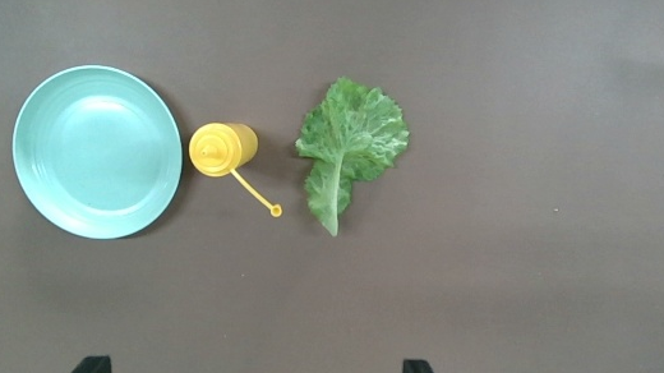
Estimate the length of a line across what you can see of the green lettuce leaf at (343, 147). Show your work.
True span ≈ 14.1 cm
Opposite edges: (307, 192), (387, 95)
Span in the image = √((387 − 307)² + (192 − 95)²) = 126 px
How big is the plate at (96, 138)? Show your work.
True span ≈ 19.9 cm
Opposite edges: (97, 65), (97, 238)
Span in the image = 238 − 65 = 173 px
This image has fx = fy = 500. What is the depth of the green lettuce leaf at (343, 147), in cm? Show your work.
Depth = focal length × true span ÷ span in the image = 500 × 14.1 ÷ 126 = 56.0 cm
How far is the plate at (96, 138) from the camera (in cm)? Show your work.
Depth = focal length × true span ÷ span in the image = 500 × 19.9 ÷ 173 = 57.5 cm
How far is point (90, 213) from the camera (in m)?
0.59
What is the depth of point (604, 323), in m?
0.59
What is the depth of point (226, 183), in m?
0.59
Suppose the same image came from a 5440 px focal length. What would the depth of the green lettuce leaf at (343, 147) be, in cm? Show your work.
Depth = focal length × true span ÷ span in the image = 5440 × 14.1 ÷ 126 = 608.8 cm
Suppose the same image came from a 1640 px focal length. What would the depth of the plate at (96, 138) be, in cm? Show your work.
Depth = focal length × true span ÷ span in the image = 1640 × 19.9 ÷ 173 = 188.6 cm
